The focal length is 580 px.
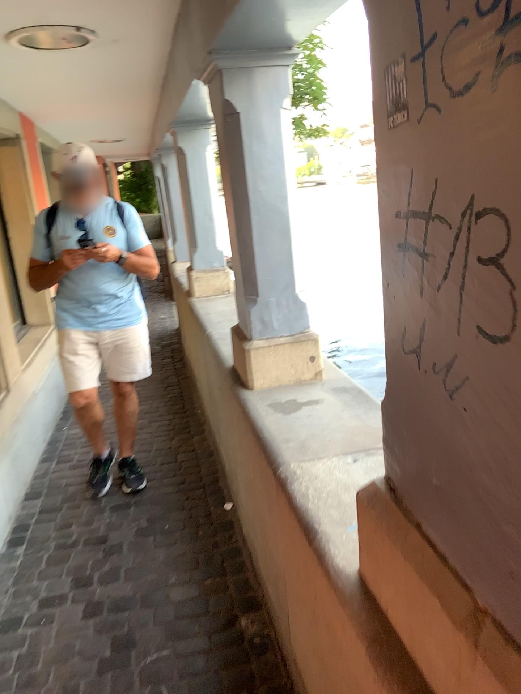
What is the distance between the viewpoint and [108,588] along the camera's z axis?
2.17 m

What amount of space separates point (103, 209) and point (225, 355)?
0.86 metres

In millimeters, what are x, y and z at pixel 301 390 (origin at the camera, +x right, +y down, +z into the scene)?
(140, 160, 2047)

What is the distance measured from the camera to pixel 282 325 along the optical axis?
6.83ft

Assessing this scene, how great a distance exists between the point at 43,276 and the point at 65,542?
1.17m

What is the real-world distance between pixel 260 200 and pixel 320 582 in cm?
125

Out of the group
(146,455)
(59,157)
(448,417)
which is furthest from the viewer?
(146,455)

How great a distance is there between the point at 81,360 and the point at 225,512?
95 centimetres

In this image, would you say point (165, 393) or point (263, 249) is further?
point (165, 393)

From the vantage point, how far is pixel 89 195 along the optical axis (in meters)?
2.61

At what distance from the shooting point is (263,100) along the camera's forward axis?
1889mm

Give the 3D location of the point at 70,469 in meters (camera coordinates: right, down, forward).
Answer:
(-1.04, 0.67, 3.15)

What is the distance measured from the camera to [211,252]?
3.84m

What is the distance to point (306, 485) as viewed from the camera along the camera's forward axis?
142cm

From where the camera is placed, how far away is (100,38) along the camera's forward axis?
262 cm

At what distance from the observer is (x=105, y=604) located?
2086 mm

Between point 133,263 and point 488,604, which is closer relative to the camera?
point 488,604

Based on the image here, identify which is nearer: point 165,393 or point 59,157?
point 59,157

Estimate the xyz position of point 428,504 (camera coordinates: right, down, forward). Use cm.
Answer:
(24, 23, 84)

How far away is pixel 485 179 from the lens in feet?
1.84

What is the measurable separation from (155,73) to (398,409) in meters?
2.98

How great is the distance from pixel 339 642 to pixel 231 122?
154 cm

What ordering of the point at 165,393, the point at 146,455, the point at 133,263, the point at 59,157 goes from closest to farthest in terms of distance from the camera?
the point at 59,157 → the point at 133,263 → the point at 146,455 → the point at 165,393
